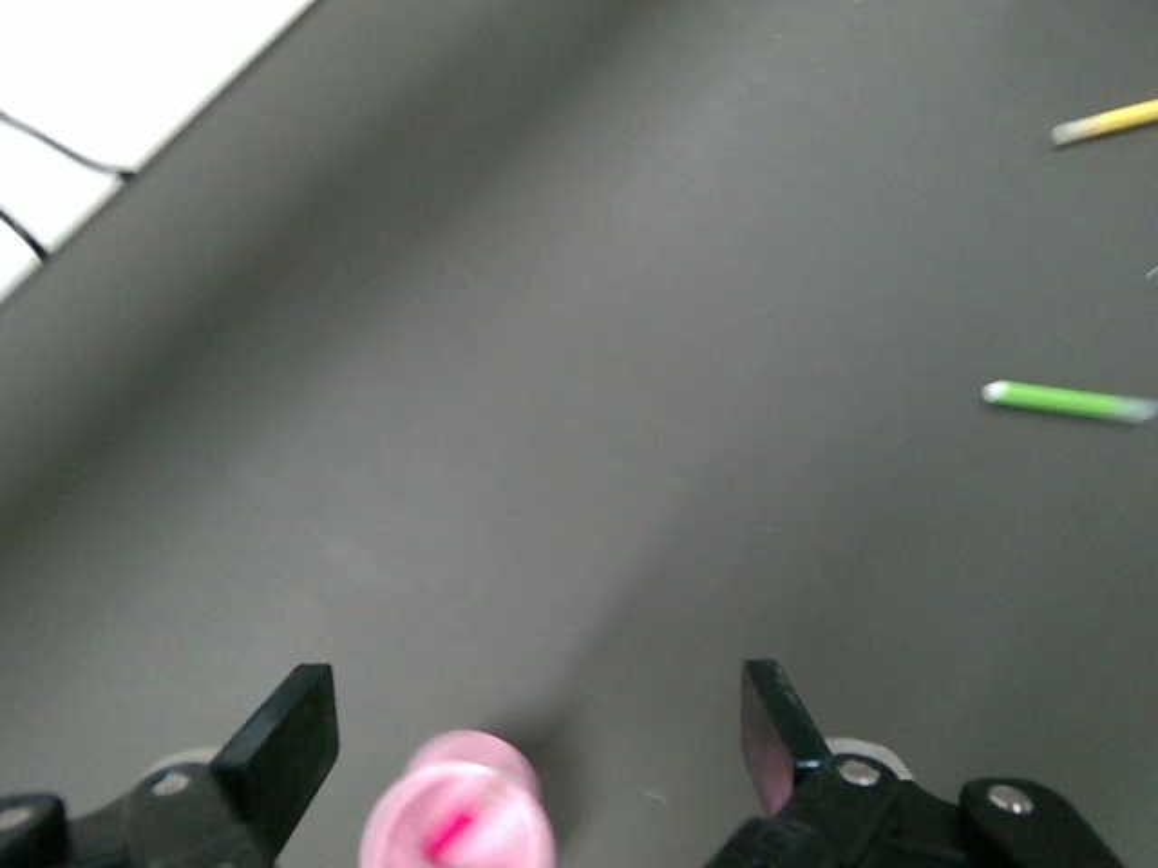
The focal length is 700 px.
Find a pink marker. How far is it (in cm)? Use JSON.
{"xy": [464, 809], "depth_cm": 40.5}
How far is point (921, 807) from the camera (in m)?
0.103
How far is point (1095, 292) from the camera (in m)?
0.569
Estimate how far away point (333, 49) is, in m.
0.539
